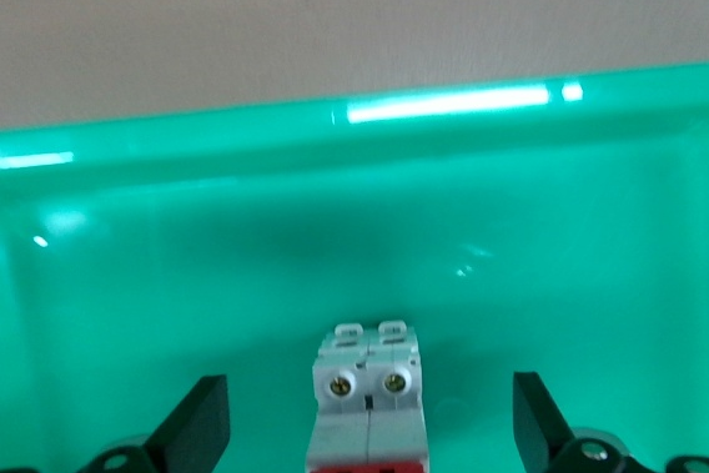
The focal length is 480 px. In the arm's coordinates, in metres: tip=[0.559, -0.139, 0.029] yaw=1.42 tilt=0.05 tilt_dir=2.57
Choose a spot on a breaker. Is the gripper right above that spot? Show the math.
Breaker: pixel (367, 457)
Where the gripper would land: (370, 382)
Error right in the image ≈ 0.000 m
Error up in the image ≈ -0.007 m
Image right, in the arm's axes = (cos(yaw), sin(yaw)) = (cos(1.42), sin(1.42)) = (0.150, 0.989)
Image up, in the arm's axes = (-sin(yaw), cos(yaw)) = (-0.989, 0.150)
Move = error right × image right + error up × image up = 0.000 × (0.150, 0.989) + (-0.007) × (-0.989, 0.150) = (0.007, -0.001) m
New position = tip + move = (0.559, -0.139) + (0.007, -0.001) = (0.566, -0.140) m
Distance to move = √(0.007² + (-0.001)²) = 0.007 m
Lined up (within 0.02 m)? 0.007 < 0.02, so yes
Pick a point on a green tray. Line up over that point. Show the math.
Green tray: pixel (587, 230)
Where the gripper would land: (370, 382)
Error right in the image ≈ 0.088 m
Error up in the image ≈ 0.046 m
Image right, in the arm's axes = (cos(yaw), sin(yaw)) = (cos(1.42), sin(1.42)) = (0.150, 0.989)
Image up, in the arm's axes = (-sin(yaw), cos(yaw)) = (-0.989, 0.150)
Move = error right × image right + error up × image up = 0.088 × (0.150, 0.989) + 0.046 × (-0.989, 0.150) = (-0.032, 0.094) m
New position = tip + move = (0.559, -0.139) + (-0.032, 0.094) = (0.527, -0.045) m
Distance to move = √((-0.032)² + 0.094²) = 0.099 m
Lined up before the move (within 0.02 m)? 0.099 ≥ 0.02, so no
